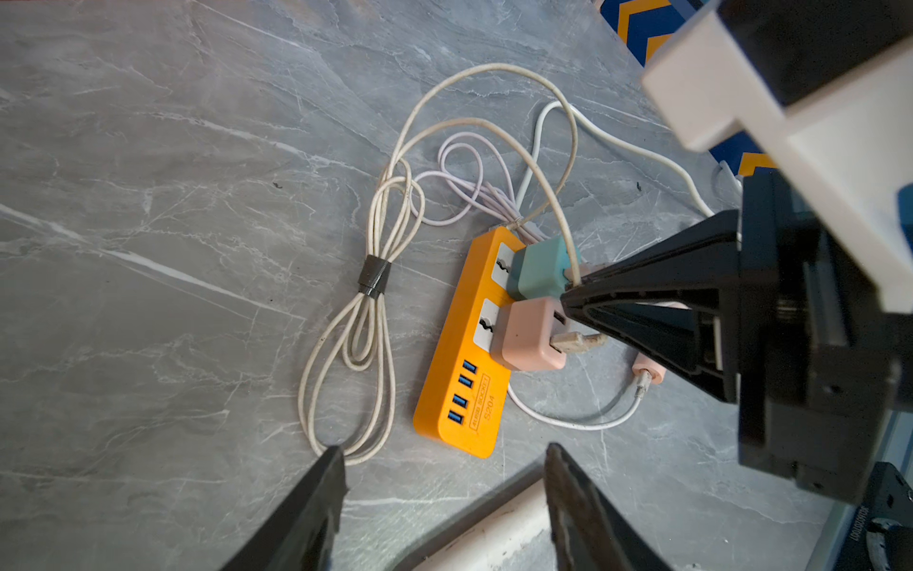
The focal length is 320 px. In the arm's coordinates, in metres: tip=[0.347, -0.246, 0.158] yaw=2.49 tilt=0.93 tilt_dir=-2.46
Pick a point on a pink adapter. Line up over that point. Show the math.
Pink adapter: pixel (531, 333)
Spot straight below the gripper: (383, 447)
Error right in the image: about 0.083 m
Error up in the image: about 0.063 m
Image right, in the arm's axes = (cos(yaw), sin(yaw)) = (cos(2.49), sin(2.49)) = (-0.795, 0.606)
Image up, in the arm's axes = (-sin(yaw), cos(yaw)) = (-0.606, -0.795)
Move = error right * image right + error up * image up = 0.083 * (-0.795, 0.606) + 0.063 * (-0.606, -0.795) = (-0.104, 0.000) m
Target = tip + move = (0.347, -0.246) + (-0.104, 0.000) = (0.243, -0.246) m
Length of the move = sqrt((-0.104)^2 + 0.000^2) = 0.104 m
Already lined up (within 0.02 m)? 0.104 >= 0.02, so no
